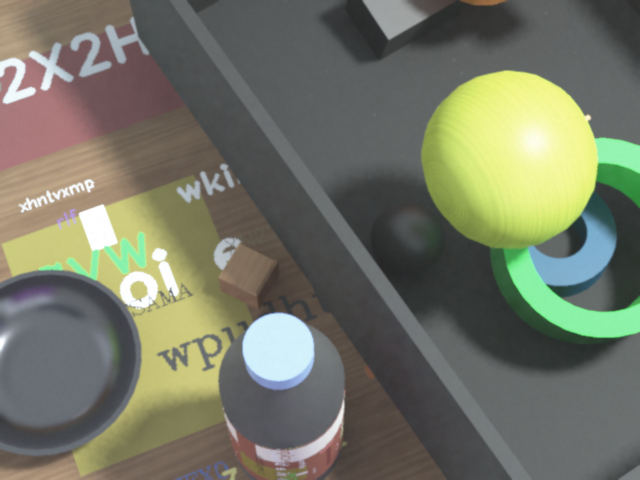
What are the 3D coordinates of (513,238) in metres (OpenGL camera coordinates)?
(0.089, 0.001, -0.661)

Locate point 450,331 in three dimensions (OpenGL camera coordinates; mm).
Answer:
(70, -49, -767)

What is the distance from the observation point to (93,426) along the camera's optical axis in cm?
73.7

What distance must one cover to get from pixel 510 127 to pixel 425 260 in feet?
0.432

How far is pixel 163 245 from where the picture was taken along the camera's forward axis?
79.0 cm

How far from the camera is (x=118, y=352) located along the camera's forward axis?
0.757 m

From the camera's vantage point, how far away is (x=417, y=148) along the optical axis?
0.809 metres

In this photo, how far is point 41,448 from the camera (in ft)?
2.383

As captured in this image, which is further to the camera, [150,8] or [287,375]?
[150,8]

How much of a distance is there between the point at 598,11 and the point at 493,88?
0.217 metres

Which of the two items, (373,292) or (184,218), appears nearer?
(373,292)

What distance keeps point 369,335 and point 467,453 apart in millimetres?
85

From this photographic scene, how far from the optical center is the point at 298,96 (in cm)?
82.2

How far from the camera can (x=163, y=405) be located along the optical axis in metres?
0.756

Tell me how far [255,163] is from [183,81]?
0.272 feet

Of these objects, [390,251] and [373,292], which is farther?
[390,251]

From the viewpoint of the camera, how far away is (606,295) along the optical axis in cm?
77.5
